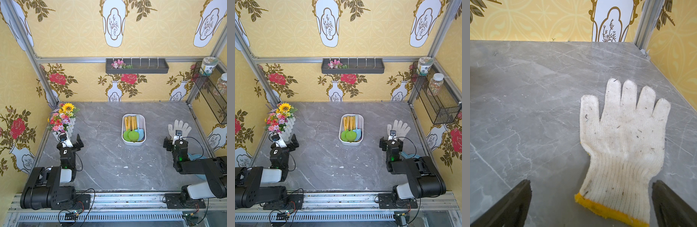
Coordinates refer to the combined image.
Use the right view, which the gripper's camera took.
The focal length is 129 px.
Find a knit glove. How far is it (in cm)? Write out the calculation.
Pixel: (623, 137)
Edge pixels: (583, 147), (664, 157)
Size in pixels = sqrt((664 - 583)**2 + (157 - 147)**2) = 82 px
Actual size ~ 11.2 cm
Depth = focal length * actual size / size in pixels = 129 * 11.2 / 82 = 17.6 cm
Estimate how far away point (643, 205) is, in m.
0.131
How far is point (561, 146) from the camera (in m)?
0.180
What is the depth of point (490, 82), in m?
0.247
